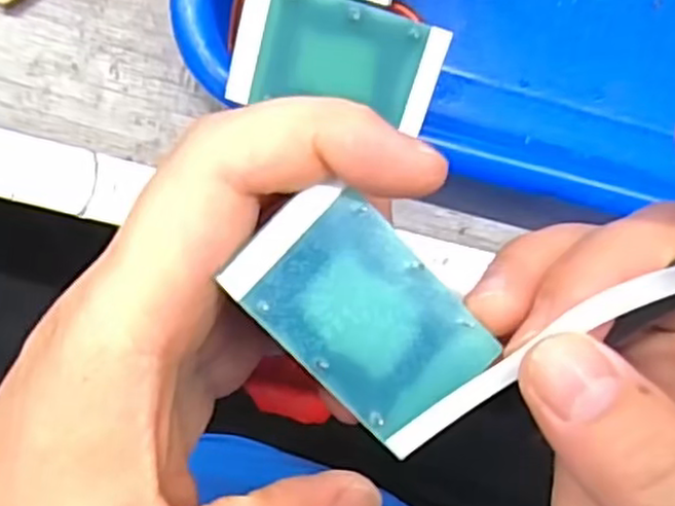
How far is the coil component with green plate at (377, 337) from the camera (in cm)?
13.6
